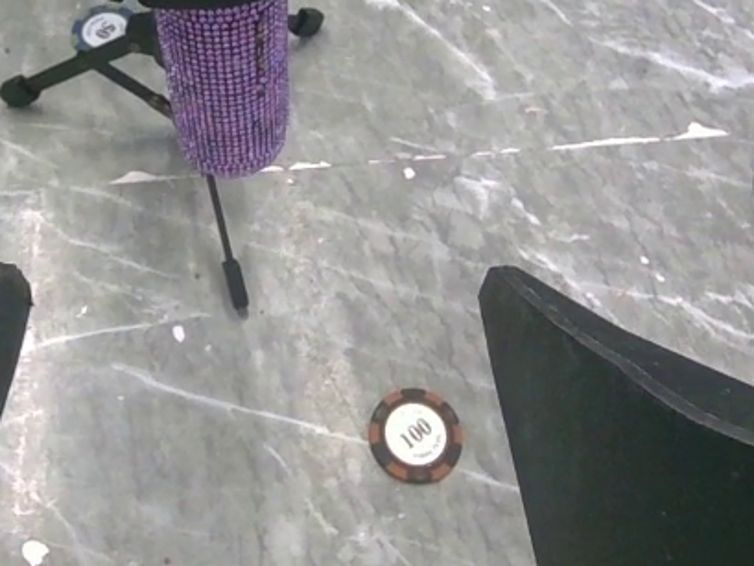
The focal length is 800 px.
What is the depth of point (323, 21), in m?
0.462
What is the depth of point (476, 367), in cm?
36.0
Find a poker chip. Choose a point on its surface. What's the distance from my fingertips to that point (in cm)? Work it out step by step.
Where the fingertips would meet: at (247, 287), depth: about 14.9 cm
Poker chip: at (412, 430), depth: about 34.3 cm
Forward = object depth - fingertip depth = 34.3 - 14.9 = 19.4 cm
Right of the fingertips: about 6.3 cm
Down from the fingertips: about 8.6 cm
Straight-line distance = sqrt(forward^2 + right^2 + down^2) = sqrt(19.4^2 + 6.3^2 + 8.6^2) = 22.1 cm
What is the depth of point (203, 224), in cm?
39.7
